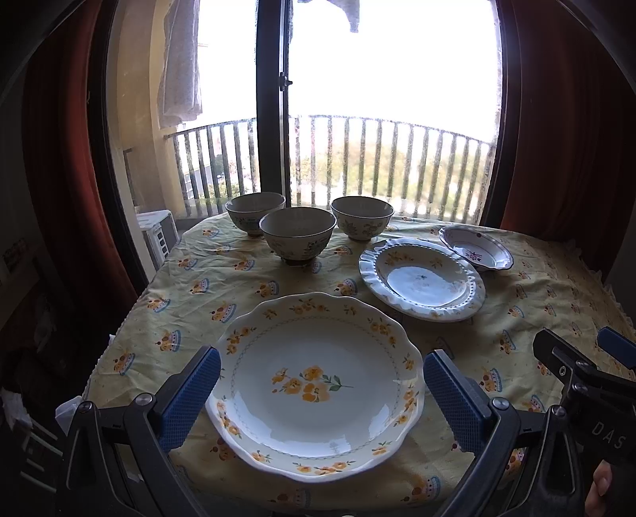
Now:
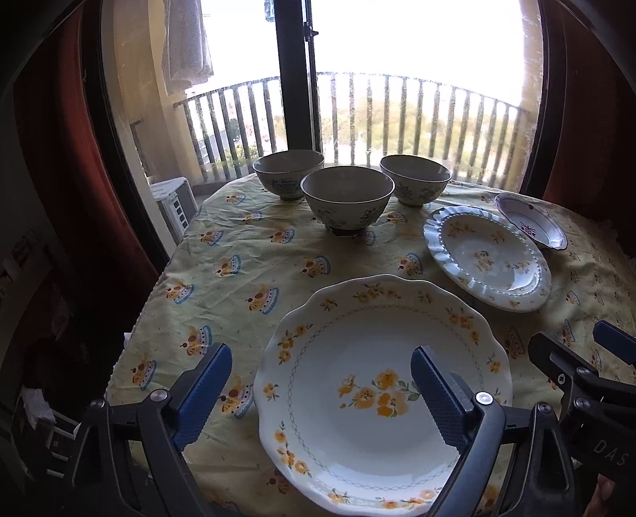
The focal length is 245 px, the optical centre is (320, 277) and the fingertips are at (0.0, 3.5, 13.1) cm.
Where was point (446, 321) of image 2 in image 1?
[368, 329]
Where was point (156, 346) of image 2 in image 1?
[136, 342]
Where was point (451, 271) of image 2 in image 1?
[377, 290]
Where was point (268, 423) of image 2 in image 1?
[213, 397]
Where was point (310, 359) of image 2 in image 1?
[253, 354]
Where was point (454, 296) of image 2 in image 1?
[375, 309]
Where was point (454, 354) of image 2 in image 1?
[375, 355]
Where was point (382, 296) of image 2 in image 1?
[314, 309]
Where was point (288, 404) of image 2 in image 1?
[231, 384]
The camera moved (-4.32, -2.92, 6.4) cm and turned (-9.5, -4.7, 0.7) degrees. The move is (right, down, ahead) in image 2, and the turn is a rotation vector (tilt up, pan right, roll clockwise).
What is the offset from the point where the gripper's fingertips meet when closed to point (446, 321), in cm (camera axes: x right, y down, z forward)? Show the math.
Match in image 1: (368, 329)
Lens distortion: too large to triangulate
Estimated depth ≈ 21.1 cm
Right of the camera ≈ 12.1 cm
Down from the camera ≈ 4.2 cm
From the fingertips = (right, down, depth) − fingertips = (12.1, 4.2, 21.1) − (0.0, 3.5, 13.1) = (12.1, 0.7, 8.0) cm
Between the fingers? no
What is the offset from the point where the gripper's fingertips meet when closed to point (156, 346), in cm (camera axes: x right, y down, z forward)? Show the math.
Match in image 1: (136, 342)
Lens distortion: too large to triangulate
Estimated depth ≈ 21.7 cm
Right of the camera ≈ -17.9 cm
Down from the camera ≈ 7.5 cm
From the fingertips = (right, down, depth) − fingertips = (-17.9, 7.5, 21.7) − (0.0, 3.5, 13.1) = (-17.9, 4.0, 8.6) cm
Between the fingers? no
